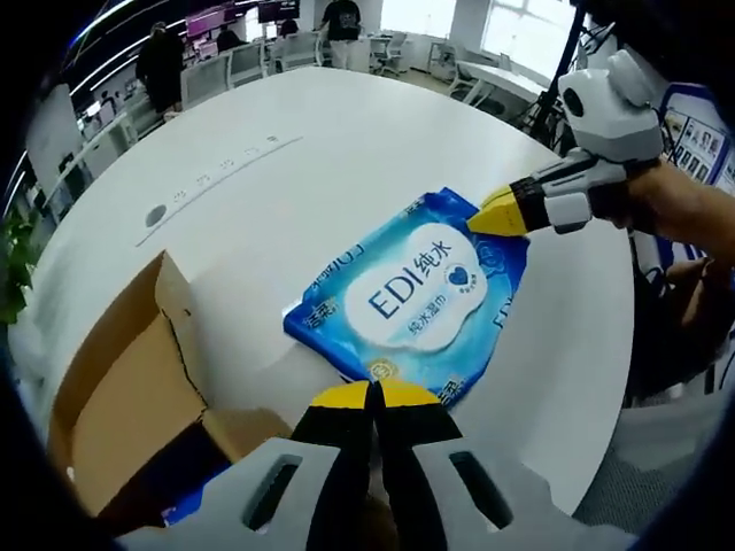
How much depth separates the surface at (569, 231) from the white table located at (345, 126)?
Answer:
Roughly 20.5 centimetres.
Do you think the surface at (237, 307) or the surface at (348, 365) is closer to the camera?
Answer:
The surface at (348, 365).
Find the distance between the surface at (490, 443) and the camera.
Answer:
Roughly 13.0 centimetres.
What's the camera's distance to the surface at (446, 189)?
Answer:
Roughly 19.2 centimetres.
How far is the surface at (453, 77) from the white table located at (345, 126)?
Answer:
Roughly 458.1 centimetres.
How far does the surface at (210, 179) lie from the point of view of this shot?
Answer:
Roughly 25.8 centimetres.
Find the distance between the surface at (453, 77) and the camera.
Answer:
Roughly 316.8 centimetres.
